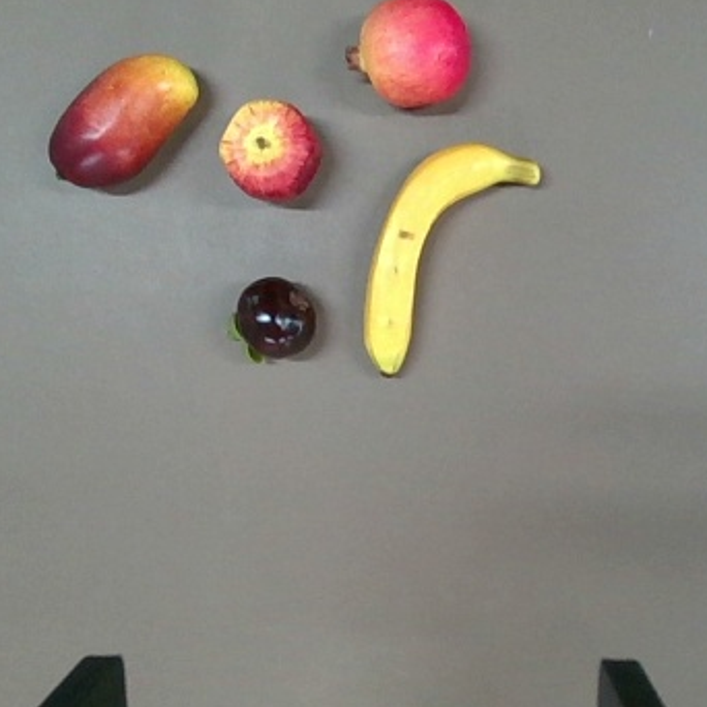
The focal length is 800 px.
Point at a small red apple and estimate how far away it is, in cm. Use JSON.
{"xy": [269, 149], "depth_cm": 55.4}
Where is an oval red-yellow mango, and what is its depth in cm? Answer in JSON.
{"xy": [131, 108], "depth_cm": 56.3}
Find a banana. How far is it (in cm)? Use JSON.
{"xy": [453, 172], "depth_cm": 57.9}
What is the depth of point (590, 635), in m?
0.655
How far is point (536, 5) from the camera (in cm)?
59.7
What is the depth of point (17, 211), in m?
0.628
